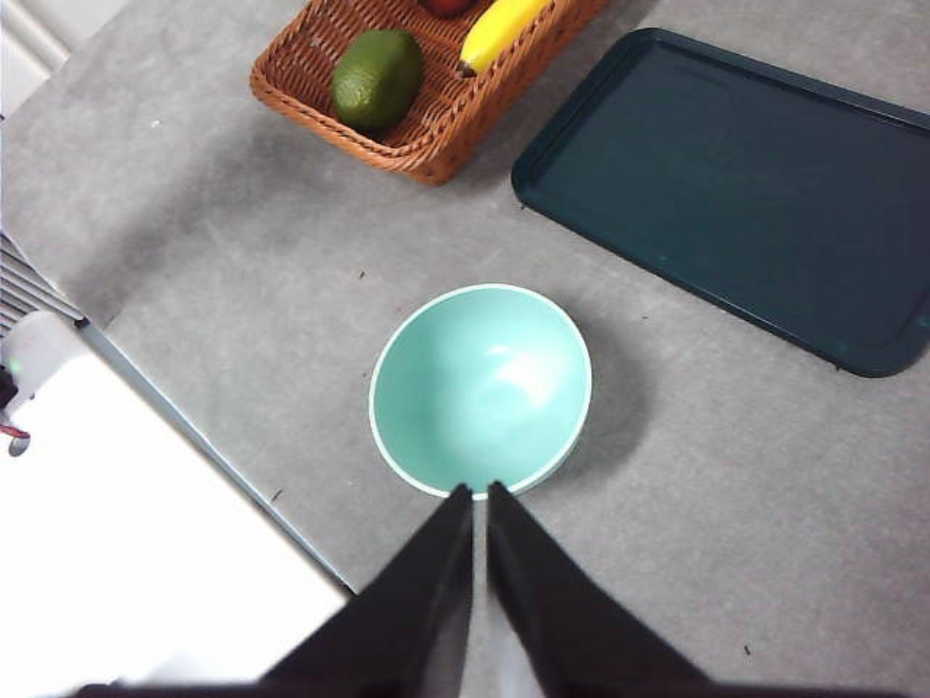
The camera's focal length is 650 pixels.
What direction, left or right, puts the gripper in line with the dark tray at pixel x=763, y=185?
right
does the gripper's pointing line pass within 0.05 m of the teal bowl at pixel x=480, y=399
no
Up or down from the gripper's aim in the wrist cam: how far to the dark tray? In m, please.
up by 0.019 m
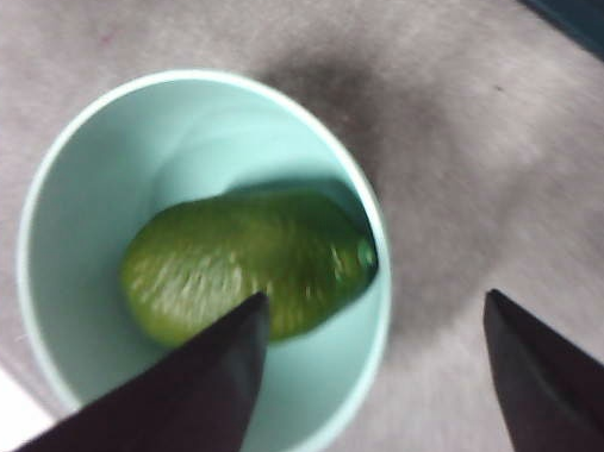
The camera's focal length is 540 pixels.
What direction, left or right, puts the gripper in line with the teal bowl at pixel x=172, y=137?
left
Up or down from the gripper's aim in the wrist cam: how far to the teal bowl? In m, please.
up by 0.018 m
